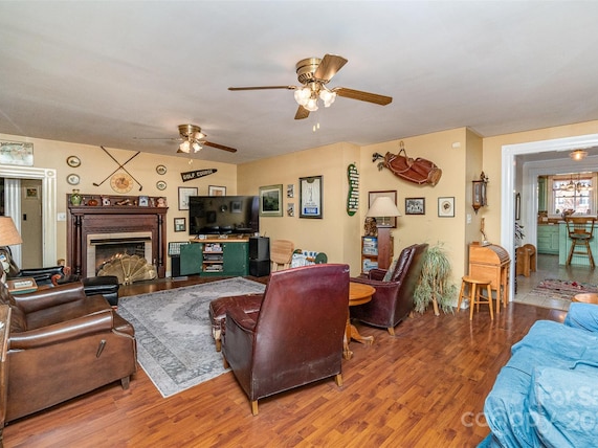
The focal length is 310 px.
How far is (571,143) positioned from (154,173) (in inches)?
270

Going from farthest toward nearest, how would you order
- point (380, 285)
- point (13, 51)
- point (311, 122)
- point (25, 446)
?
point (311, 122)
point (380, 285)
point (13, 51)
point (25, 446)

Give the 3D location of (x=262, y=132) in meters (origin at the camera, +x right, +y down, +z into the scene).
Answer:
(-0.53, -1.35, 4.55)

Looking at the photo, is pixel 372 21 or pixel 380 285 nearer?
pixel 372 21

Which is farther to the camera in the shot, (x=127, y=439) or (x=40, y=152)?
(x=40, y=152)

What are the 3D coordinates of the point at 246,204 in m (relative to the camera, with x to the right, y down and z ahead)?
(-1.09, -0.41, 6.53)

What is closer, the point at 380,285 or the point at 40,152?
the point at 380,285

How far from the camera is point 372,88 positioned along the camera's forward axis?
112 inches

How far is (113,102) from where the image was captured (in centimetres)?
336

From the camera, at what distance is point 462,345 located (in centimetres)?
297

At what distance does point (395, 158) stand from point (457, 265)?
5.91 ft

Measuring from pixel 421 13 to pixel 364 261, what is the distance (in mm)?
3877

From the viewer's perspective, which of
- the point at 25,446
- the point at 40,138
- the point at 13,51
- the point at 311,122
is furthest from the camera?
the point at 40,138

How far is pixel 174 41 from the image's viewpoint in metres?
2.15

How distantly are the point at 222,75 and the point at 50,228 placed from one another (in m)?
4.50

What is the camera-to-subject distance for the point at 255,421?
196 cm

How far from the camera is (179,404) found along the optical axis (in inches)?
84.7

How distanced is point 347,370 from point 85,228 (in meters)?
5.14

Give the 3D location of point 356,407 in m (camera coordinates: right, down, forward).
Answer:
(0.39, 1.24, 2.06)

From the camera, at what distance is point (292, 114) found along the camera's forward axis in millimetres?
3744

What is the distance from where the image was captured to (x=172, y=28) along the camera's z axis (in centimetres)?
201

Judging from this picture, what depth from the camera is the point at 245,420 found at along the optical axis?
6.47 ft

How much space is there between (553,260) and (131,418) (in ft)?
31.5
